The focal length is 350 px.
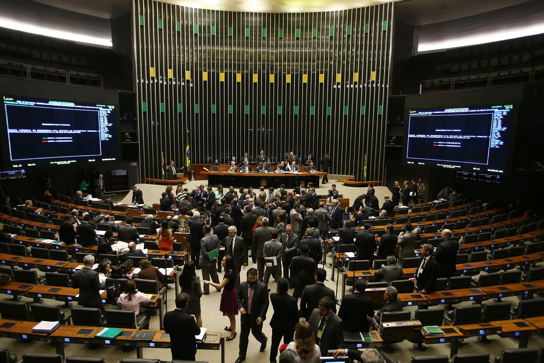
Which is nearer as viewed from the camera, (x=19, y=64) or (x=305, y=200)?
(x=305, y=200)

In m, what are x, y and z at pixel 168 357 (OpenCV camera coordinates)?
(-1.43, 2.42, 4.84)

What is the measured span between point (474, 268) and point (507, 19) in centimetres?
1451

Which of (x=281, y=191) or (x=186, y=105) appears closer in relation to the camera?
(x=281, y=191)

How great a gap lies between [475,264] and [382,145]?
11.0 meters

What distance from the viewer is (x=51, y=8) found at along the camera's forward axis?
15.7 meters

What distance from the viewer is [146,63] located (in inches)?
656

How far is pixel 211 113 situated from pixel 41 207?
953 centimetres

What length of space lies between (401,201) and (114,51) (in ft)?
50.6

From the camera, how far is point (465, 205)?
1244cm

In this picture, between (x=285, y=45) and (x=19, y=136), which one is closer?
(x=19, y=136)

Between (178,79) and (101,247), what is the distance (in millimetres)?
12904

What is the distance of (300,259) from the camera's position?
5215mm

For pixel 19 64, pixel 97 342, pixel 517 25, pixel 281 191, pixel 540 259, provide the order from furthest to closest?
pixel 517 25
pixel 19 64
pixel 281 191
pixel 540 259
pixel 97 342

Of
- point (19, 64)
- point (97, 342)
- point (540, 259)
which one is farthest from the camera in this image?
point (19, 64)

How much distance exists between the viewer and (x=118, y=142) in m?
15.0

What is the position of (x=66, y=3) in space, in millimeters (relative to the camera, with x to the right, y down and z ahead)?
(-8869, -7679, 15156)

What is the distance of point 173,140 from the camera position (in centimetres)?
1770

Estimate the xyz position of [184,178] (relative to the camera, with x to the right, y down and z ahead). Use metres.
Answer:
(-4.02, -0.12, 16.11)

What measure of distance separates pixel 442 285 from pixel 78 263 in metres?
6.49

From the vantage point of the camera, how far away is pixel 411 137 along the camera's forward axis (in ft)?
48.9

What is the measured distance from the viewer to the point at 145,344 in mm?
4156

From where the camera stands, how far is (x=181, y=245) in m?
7.59
